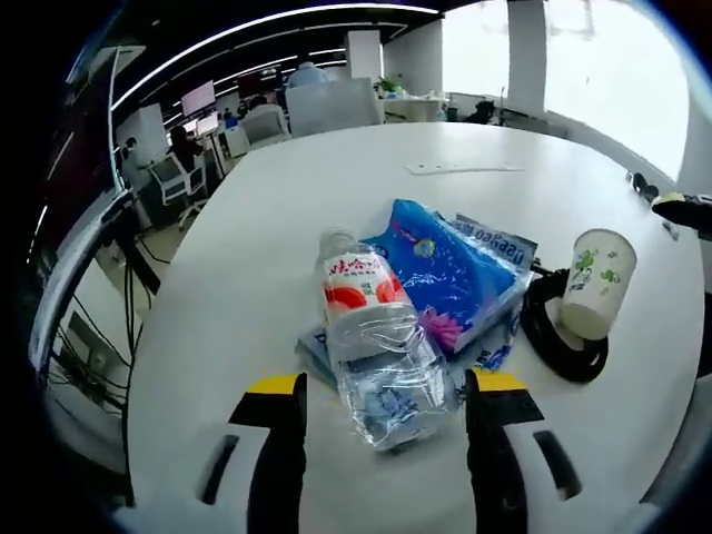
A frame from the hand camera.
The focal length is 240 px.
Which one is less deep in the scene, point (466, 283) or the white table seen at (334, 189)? point (466, 283)
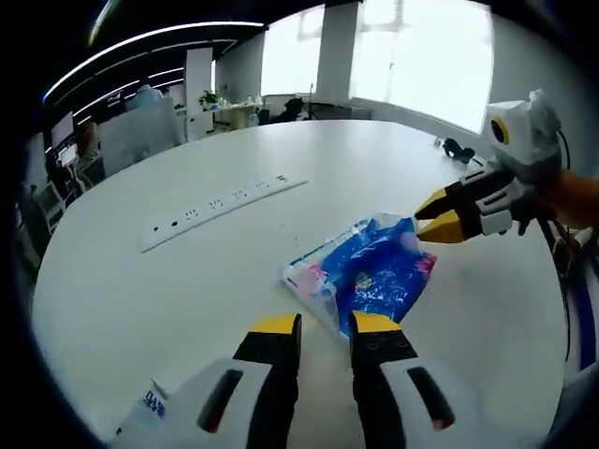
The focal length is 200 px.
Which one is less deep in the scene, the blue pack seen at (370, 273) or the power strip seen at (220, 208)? blue pack
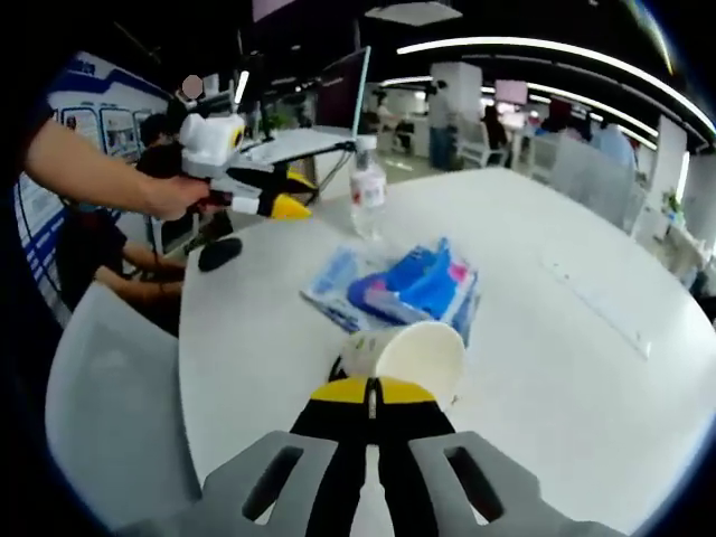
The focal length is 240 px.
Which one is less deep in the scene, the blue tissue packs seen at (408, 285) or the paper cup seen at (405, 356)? paper cup
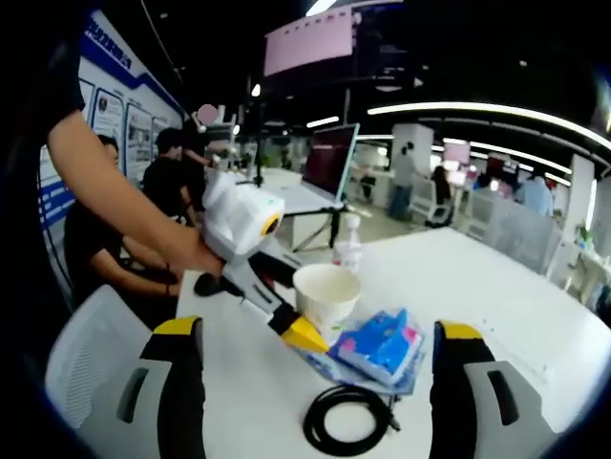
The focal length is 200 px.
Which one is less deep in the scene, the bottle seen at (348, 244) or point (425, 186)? bottle seen at (348, 244)
